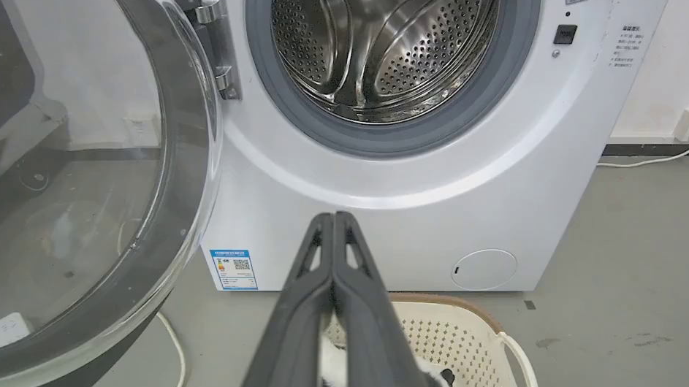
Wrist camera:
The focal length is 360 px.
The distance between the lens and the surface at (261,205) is 54 cm.
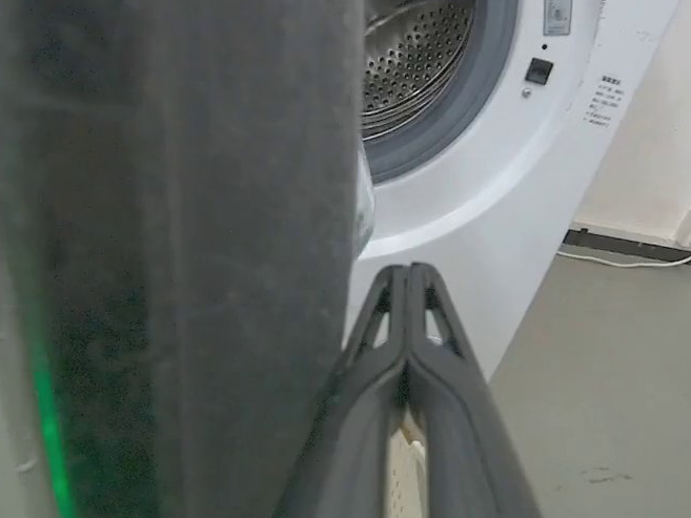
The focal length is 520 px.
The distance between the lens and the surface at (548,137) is 49 cm.
